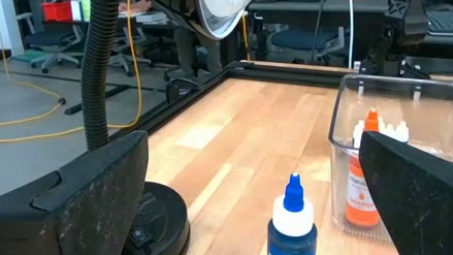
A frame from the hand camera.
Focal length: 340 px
Query: In a sideways sweep starting at the far left edge of the camera view, does the gripper line up with the orange-topped bottle at x=362, y=216 after or before its current spot?
Result: after
Query: Setting something down next to the orange-topped bottle at x=362, y=216 but not between the small bottle at x=291, y=227 and the orange-topped bottle at x=362, y=216, which side of the orange-topped bottle at x=362, y=216 should it go, right or left?
Result: right
